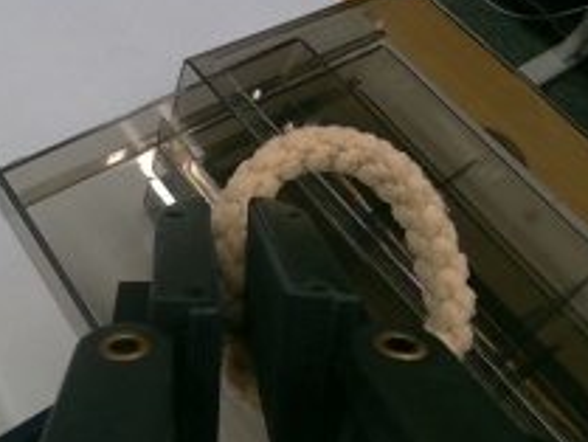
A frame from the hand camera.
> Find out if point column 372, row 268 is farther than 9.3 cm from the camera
Yes.
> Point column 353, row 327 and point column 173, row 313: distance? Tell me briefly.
I get 2.1 cm.
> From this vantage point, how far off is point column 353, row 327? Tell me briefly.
The depth is 7.5 cm.
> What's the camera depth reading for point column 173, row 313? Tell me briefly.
7.2 cm from the camera.
